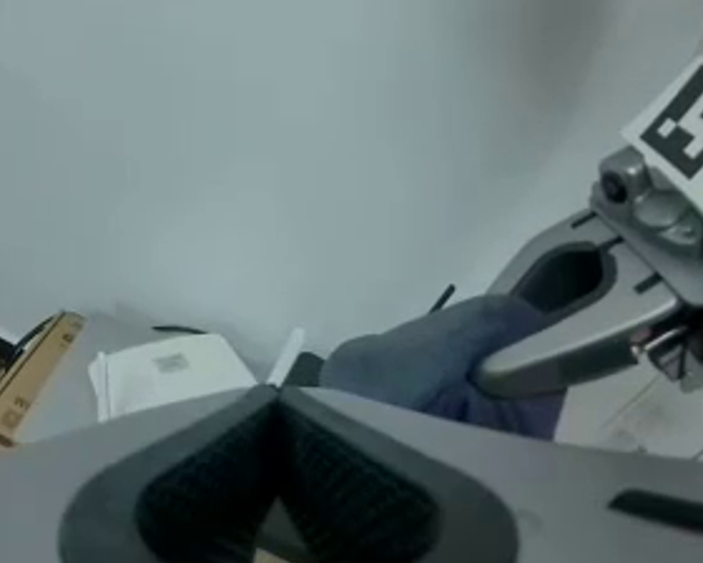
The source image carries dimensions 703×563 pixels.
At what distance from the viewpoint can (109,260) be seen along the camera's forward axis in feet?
1.536

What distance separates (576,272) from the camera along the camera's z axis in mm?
206

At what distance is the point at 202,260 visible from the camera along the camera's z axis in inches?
18.80

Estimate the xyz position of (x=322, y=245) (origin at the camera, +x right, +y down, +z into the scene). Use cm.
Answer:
(-3.5, -4.5, 47.5)

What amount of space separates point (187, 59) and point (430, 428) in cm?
40.4

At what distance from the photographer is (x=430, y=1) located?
0.316 meters

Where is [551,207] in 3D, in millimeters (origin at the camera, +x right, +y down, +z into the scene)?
(258, -86, 466)

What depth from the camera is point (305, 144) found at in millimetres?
398

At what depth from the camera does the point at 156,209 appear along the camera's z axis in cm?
43.0

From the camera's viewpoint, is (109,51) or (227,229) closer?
(109,51)

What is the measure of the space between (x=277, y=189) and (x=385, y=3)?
237mm

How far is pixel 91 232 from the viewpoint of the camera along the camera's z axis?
1.447ft

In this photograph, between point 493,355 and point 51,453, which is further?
point 493,355

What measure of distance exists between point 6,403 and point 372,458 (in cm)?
48.7

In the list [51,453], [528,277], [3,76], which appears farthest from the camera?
[3,76]

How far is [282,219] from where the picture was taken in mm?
451

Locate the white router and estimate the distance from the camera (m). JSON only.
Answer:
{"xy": [174, 370], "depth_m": 0.409}

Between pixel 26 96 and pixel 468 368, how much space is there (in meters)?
0.543

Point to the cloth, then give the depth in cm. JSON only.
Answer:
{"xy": [440, 365], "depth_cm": 20.0}
